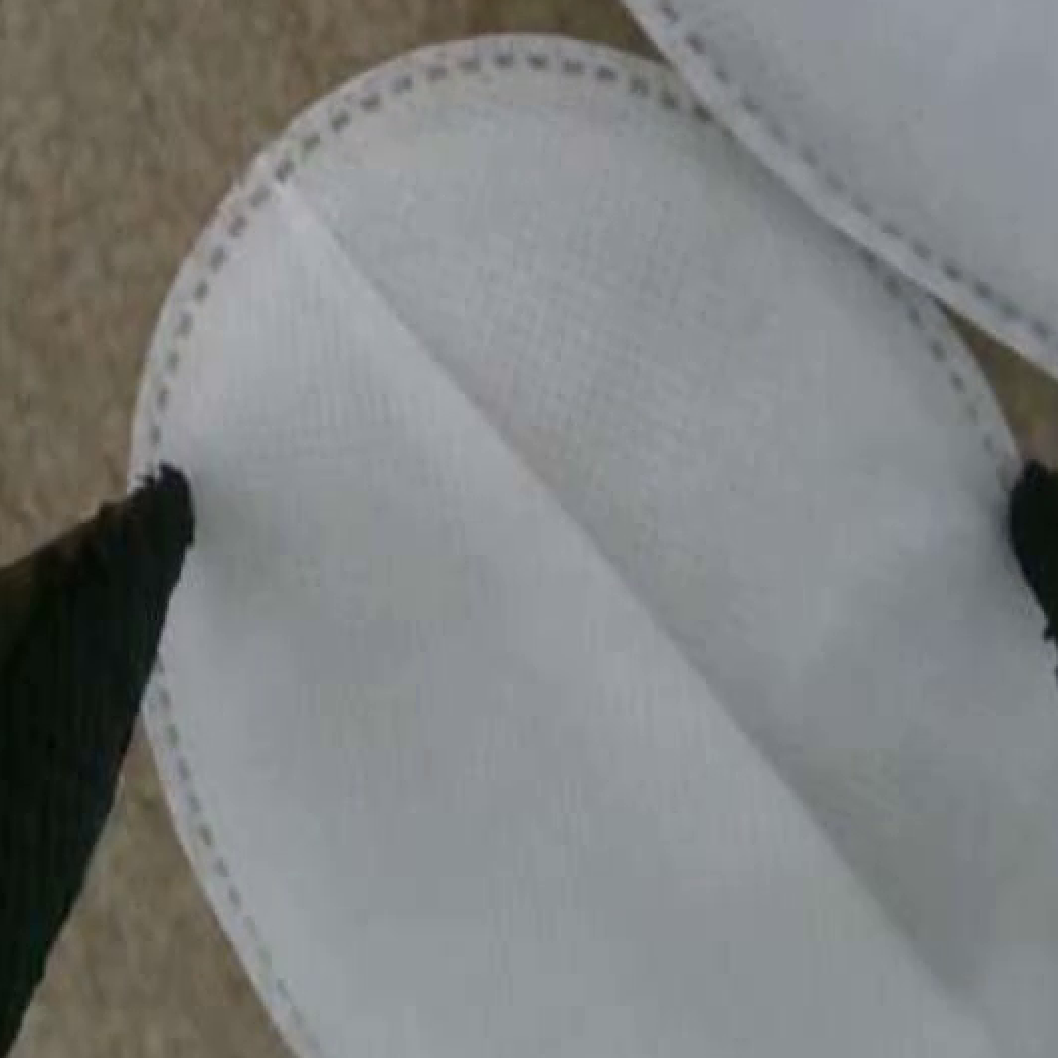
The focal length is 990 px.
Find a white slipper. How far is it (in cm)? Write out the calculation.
Location: (636, 781)
Opposite edges: (216, 902), (1007, 553)
Apparent span = √((1007 − 216)² + (902 − 553)²) = 865 px
Real span ≈ 11.2 cm
Distance = focal length × real span / apparent span = 990 × 11.2 / 865 = 12.8 cm
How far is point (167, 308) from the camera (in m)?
0.126
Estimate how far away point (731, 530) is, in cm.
12.3
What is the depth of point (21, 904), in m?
0.087
